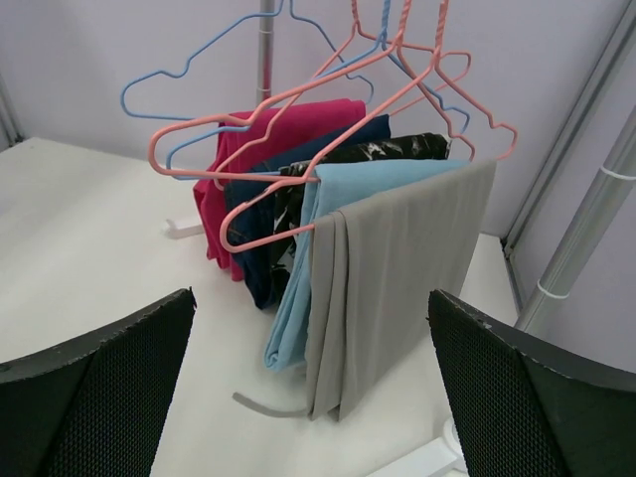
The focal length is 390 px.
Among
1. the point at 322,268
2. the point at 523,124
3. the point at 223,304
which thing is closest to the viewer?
the point at 322,268

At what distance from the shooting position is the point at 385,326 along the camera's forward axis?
17.53 inches

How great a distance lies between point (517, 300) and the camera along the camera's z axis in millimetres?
705

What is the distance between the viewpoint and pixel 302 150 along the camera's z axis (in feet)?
1.517

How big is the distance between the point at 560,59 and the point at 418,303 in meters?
0.500

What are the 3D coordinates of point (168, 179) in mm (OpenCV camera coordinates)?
(-326, -137, 847)

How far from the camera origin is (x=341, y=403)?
1.443ft

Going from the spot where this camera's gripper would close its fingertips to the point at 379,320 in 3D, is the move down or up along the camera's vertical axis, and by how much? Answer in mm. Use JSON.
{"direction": "down", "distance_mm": 66}

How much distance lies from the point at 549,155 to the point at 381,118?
0.424 m

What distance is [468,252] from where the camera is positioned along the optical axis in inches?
20.51

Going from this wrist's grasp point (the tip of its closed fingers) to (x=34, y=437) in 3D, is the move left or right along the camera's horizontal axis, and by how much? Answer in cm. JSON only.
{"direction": "left", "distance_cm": 4.5}

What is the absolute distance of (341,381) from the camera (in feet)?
1.398

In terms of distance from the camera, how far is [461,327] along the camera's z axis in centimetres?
11.7

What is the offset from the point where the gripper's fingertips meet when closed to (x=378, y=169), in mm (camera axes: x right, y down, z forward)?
(63, -92, 237)

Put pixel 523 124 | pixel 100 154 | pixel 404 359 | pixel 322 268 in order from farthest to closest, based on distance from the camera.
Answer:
pixel 100 154 > pixel 523 124 > pixel 404 359 > pixel 322 268

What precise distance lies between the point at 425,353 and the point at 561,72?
529mm

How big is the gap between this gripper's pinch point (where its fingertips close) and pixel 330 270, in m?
0.194

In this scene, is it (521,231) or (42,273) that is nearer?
(42,273)

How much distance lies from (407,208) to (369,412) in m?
0.267

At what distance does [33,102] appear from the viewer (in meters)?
0.894

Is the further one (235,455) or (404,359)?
(404,359)

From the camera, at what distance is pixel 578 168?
0.659 m

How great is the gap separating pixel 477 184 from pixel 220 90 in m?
0.561

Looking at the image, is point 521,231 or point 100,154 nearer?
point 521,231

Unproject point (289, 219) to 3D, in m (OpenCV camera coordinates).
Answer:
(-0.029, -0.024, 0.407)

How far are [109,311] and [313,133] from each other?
39.3 centimetres

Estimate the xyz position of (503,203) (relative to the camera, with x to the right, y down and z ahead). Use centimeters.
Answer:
(39.4, -8.2, 82.3)
